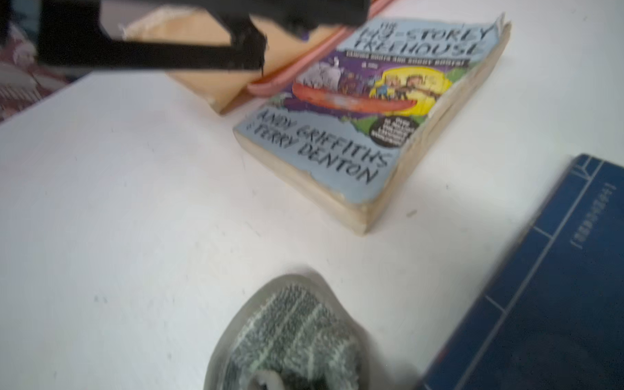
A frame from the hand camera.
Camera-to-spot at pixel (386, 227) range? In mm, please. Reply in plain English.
Seen from the camera, the spot at pixel (386, 227) lies at a depth of 110 millimetres.
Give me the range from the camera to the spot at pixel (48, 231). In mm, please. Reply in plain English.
Seen from the camera, the spot at pixel (48, 231) lies at a depth of 151 millimetres.
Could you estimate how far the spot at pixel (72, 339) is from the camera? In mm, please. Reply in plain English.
The image puts the spot at pixel (72, 339) at a depth of 112 millimetres.
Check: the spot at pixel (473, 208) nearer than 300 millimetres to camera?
yep
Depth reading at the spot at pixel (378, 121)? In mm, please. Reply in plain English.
The spot at pixel (378, 121) sits 119 millimetres from the camera.
